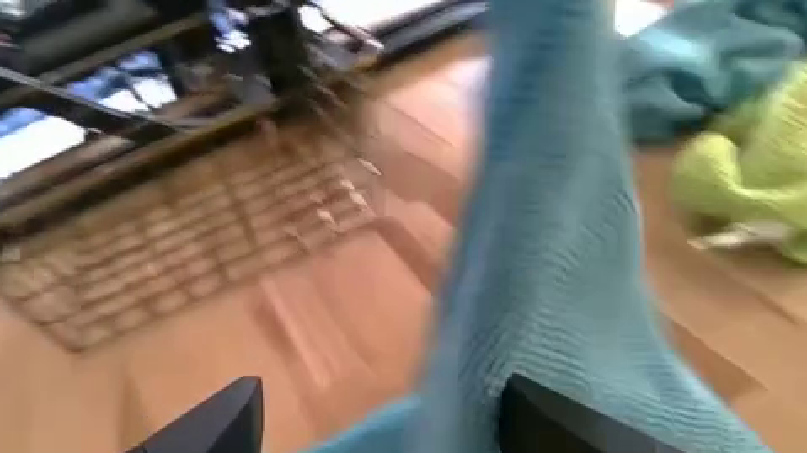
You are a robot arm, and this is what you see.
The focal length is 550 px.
L/R offset from the fingertips to the teal towel seen at column 706, row 58 - 239 millimetres right
remaining stroke from the gripper tips to the teal towel seen at column 706, row 58 - 300 millimetres
